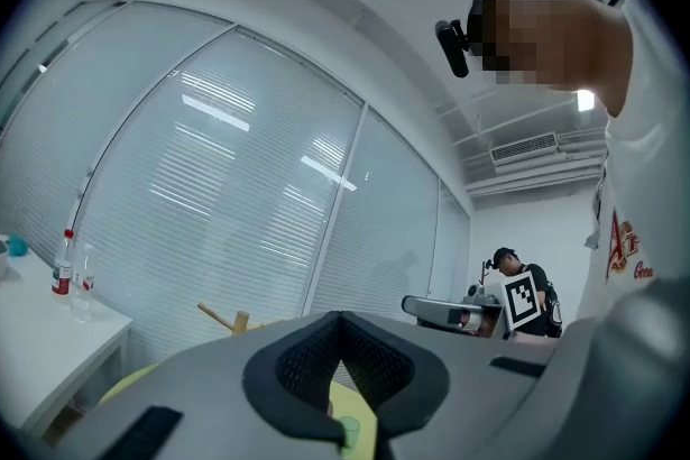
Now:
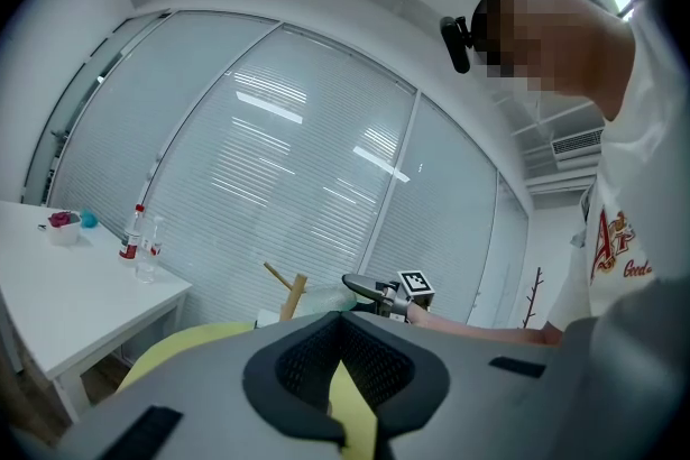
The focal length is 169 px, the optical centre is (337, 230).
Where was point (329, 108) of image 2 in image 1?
[277, 116]
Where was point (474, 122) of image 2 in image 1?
[418, 133]
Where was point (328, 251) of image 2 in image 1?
[278, 265]
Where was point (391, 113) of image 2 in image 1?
[339, 123]
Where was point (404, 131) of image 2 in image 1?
[351, 142]
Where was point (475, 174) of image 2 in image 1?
[418, 181]
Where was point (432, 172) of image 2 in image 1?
[378, 180]
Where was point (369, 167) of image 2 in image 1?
[317, 177]
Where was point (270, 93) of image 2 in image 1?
[218, 97]
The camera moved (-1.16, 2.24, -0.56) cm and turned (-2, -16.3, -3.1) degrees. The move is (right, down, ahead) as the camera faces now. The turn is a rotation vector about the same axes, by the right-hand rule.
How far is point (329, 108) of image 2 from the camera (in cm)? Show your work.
Match in image 1: (277, 116)
Lens distortion: too large to triangulate
Estimated depth ≈ 77.9 cm
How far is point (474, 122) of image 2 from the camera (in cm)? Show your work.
Match in image 1: (418, 133)
Lens distortion: too large to triangulate
Estimated depth ≈ 114.7 cm
